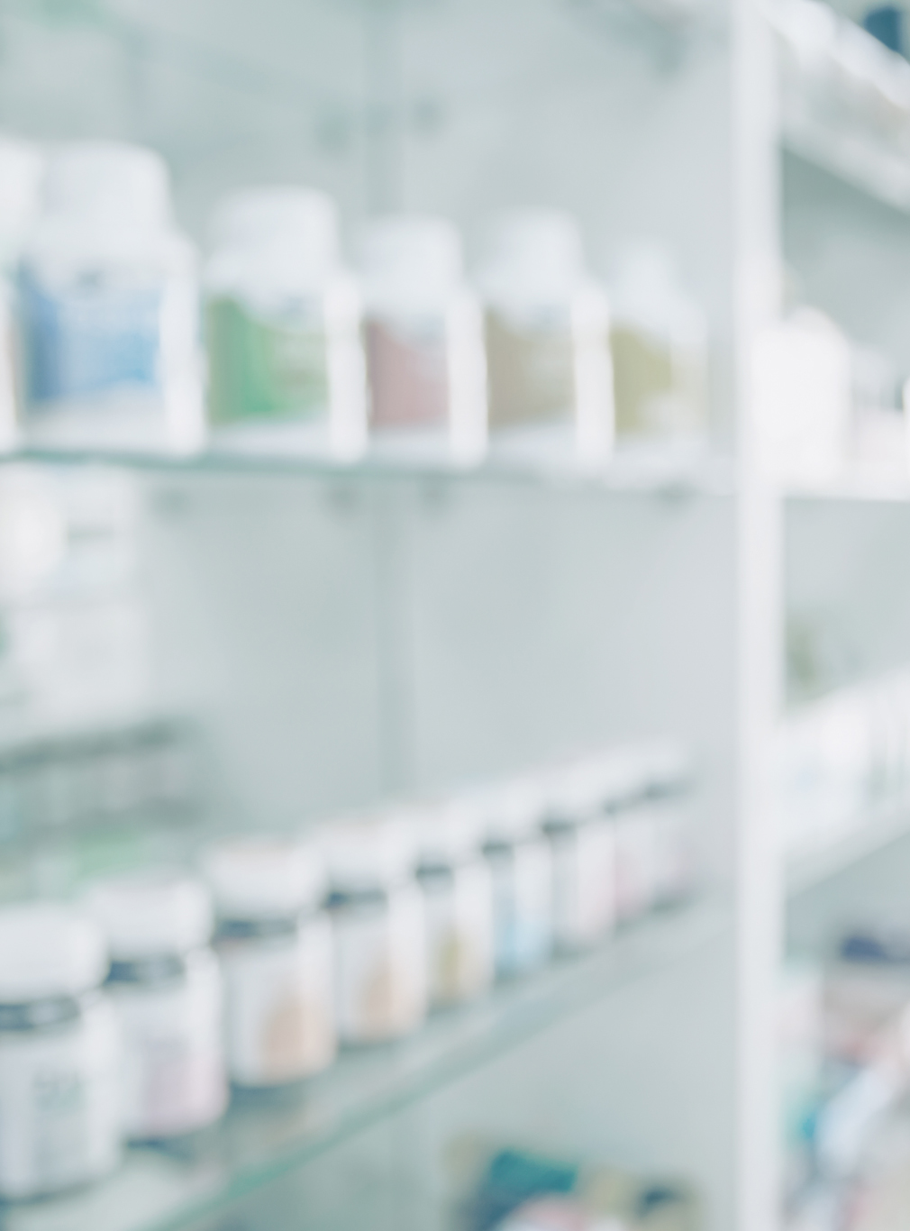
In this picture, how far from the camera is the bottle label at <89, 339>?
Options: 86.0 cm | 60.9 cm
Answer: 86.0 cm
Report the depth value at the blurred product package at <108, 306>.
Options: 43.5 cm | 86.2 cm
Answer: 86.2 cm
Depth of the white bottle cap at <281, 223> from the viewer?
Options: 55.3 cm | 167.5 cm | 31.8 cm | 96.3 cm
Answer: 96.3 cm
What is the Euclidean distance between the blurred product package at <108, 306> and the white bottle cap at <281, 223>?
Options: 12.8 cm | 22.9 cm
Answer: 12.8 cm
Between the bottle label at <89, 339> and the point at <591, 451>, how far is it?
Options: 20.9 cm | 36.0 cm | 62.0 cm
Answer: 36.0 cm
